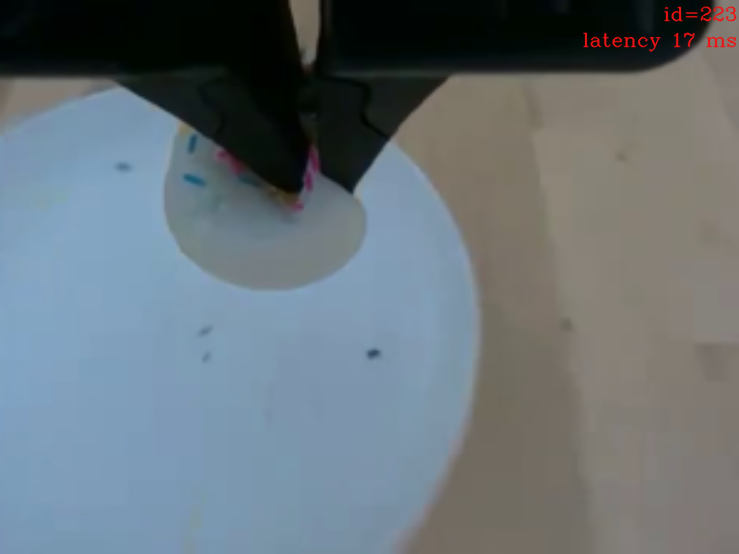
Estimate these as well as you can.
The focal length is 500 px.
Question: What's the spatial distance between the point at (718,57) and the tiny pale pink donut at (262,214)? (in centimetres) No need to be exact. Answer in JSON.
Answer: {"value_cm": 28}

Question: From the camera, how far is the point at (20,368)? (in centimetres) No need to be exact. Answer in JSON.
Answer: {"value_cm": 17}

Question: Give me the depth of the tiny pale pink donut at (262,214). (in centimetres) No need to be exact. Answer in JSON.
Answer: {"value_cm": 10}

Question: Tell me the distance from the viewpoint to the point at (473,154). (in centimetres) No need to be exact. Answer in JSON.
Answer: {"value_cm": 23}

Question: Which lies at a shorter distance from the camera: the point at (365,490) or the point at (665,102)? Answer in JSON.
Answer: {"value": "point at (365,490)"}

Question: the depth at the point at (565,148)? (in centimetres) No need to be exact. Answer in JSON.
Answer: {"value_cm": 23}

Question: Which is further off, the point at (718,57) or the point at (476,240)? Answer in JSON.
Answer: {"value": "point at (718,57)"}

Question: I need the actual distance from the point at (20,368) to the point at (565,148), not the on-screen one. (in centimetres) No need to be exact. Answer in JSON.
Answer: {"value_cm": 24}

